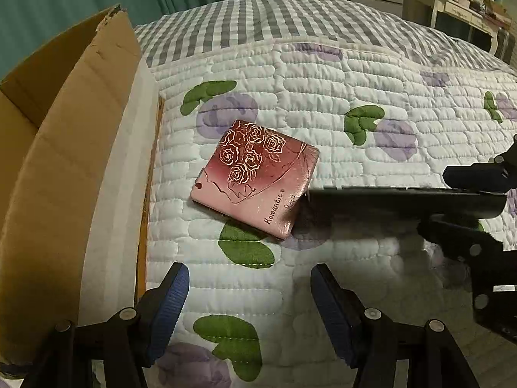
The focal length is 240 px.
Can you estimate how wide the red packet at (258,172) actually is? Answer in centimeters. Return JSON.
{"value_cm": 6.1}
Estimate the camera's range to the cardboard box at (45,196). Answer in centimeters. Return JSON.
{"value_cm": 6.8}
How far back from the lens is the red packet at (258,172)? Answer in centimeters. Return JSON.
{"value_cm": 14.0}
